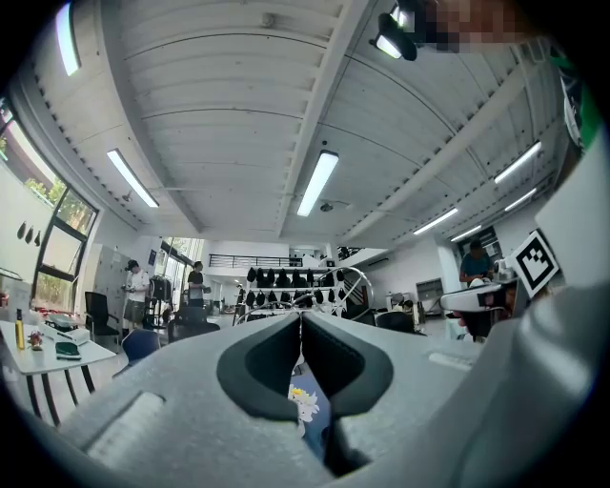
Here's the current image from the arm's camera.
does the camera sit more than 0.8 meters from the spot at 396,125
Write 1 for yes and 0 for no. 1
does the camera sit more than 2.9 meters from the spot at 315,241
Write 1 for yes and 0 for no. 1
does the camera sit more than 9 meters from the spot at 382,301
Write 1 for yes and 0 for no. 0
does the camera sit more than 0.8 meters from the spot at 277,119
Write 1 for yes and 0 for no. 1
